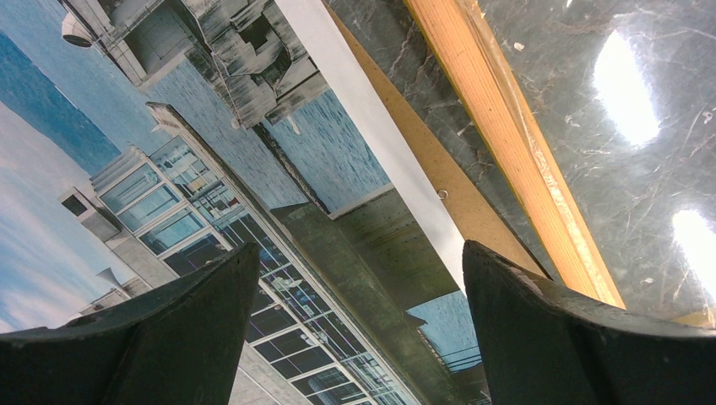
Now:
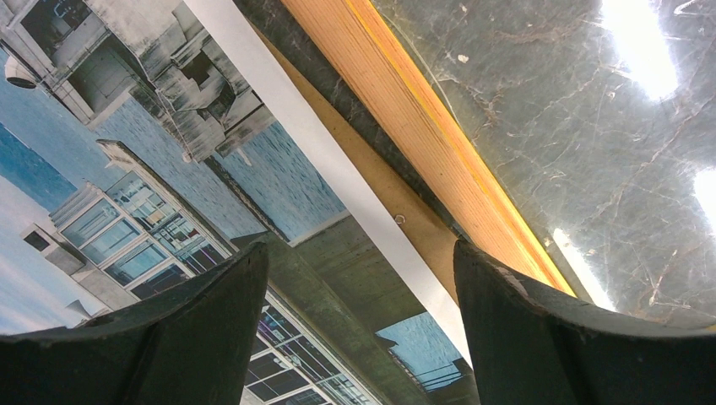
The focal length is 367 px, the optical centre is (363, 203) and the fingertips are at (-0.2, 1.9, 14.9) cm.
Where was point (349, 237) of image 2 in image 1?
[390, 211]
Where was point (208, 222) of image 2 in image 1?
[250, 191]
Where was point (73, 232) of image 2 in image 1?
[111, 197]
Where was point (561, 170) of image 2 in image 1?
[602, 162]
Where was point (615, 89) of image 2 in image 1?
[661, 85]
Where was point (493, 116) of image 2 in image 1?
[541, 104]
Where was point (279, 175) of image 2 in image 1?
[327, 145]
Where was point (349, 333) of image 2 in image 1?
[379, 310]
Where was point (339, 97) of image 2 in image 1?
[401, 62]
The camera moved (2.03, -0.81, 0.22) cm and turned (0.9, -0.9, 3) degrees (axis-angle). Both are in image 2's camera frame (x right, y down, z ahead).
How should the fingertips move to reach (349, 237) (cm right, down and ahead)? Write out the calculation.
Same point in image 1: (390, 211)
Lens distortion: small
With the camera's turn undone = (390, 211) rotated by (-0.9, 0.9, -3) degrees = (396, 215)
Parallax in x = 396 − 349 = 47 px
Pixels from centre = 396 − 363 = 33 px
Depth = (focal length × move right − pixels from centre × move ahead) / parallax = (367 × 2.03 − 33 × 0.22) / 47 = (745.01 − 7.26) / 47 = 737.75 / 47 = 15.7 cm
Right of the camera = (x − centre x) × depth / focal length = (349 − 363) × 15.7 / 367 = -0.6 cm
Down from the camera = (y − centre y) × depth / focal length = (237 − 203) × 15.7 / 367 = 1.5 cm
From the fingertips = (right, down, depth) − fingertips = (-0.6, 1.5, 15.7) − (-0.2, 1.9, 14.9) = (-0.4, -0.4, 0.8) cm
Would closing now pinch that exact spot? maybe
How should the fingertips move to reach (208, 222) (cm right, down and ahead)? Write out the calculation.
Same point in image 1: (250, 191)
Lens distortion: small
With the camera's turn undone = (250, 191) rotated by (-0.9, 0.9, -3) degrees = (256, 203)
Parallax in x = 256 − 208 = 48 px
Pixels from centre = 256 − 363 = -107 px
Depth = (focal length × move right − pixels from centre × move ahead) / parallax = (367 × 2.03 − (-107) × 0.22) / 48 = (745.01 − (-23.54)) / 48 = 768.55 / 48 = 16.0 cm
Right of the camera = (x − centre x) × depth / focal length = (208 − 363) × 16.0 / 367 = -6.8 cm
Down from the camera = (y − centre y) × depth / focal length = (222 − 203) × 16.0 / 367 = 0.8 cm
From the fingertips = (right, down, depth) − fingertips = (-6.8, 0.8, 16.0) − (-0.2, 1.9, 14.9) = (-6.6, -1.1, 1.1) cm
Would closing now pinch that exact spot? no
